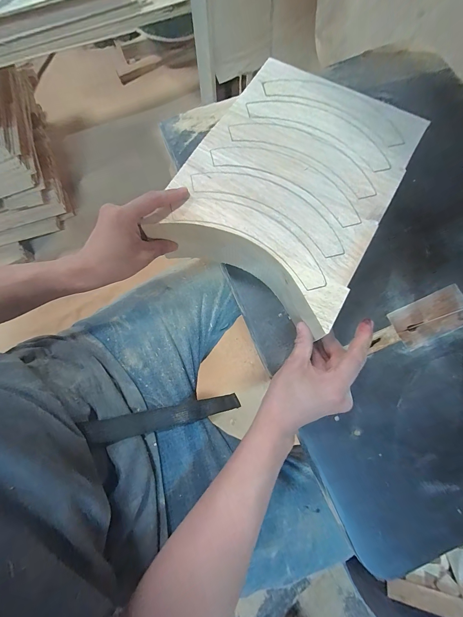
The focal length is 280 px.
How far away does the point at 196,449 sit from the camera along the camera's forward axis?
13.56 inches

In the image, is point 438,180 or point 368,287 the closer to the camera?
point 368,287

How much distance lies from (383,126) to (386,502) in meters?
0.465

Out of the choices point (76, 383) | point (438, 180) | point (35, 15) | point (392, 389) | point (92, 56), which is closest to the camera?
point (76, 383)

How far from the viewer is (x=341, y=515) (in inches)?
12.93

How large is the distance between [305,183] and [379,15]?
121.4cm

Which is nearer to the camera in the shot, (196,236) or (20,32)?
(196,236)

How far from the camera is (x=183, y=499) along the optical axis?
31.0 cm

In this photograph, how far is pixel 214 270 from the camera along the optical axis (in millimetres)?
465

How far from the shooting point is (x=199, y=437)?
35.3 centimetres

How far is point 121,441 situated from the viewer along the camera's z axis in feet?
0.977

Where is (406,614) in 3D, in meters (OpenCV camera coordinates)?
(0.425, 0.742, 0.680)

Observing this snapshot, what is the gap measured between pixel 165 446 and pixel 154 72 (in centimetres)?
218.7

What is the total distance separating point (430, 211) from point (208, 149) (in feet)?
1.136

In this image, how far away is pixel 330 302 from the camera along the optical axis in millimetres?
301

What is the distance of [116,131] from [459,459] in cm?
190.3

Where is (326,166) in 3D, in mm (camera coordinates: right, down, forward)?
(118, -176, 349)

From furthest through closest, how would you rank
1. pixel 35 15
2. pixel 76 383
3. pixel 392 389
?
1. pixel 35 15
2. pixel 392 389
3. pixel 76 383

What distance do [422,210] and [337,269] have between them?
0.236m

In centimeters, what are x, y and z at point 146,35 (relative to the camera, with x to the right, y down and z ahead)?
(-46.8, -151.1, 155.2)

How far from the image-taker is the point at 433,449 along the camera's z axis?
338 millimetres

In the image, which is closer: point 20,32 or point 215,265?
point 215,265

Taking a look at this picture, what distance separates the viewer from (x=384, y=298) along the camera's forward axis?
0.393 meters
